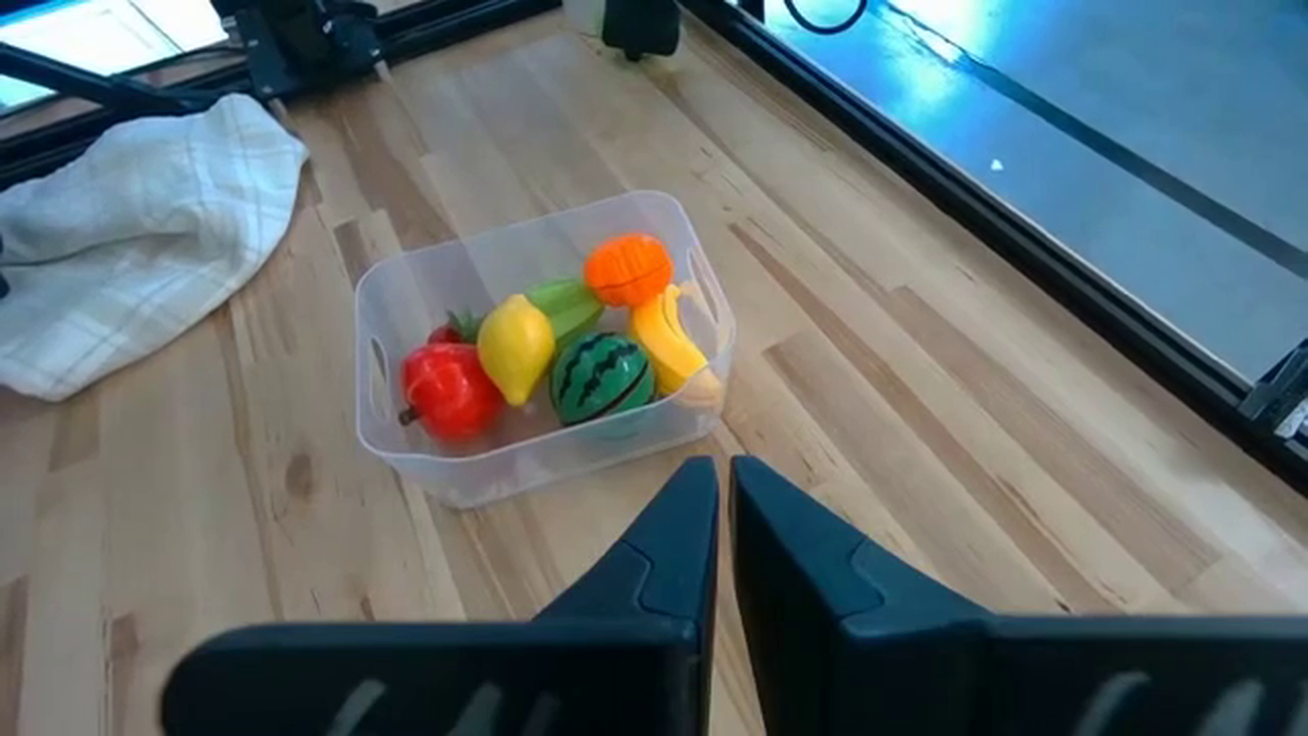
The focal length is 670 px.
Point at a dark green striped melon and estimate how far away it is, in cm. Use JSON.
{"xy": [601, 377], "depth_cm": 36.5}
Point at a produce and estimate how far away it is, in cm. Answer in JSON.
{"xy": [628, 264], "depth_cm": 39.9}
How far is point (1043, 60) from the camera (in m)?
2.433
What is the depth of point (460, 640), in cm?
3.5
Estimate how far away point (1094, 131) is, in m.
2.177
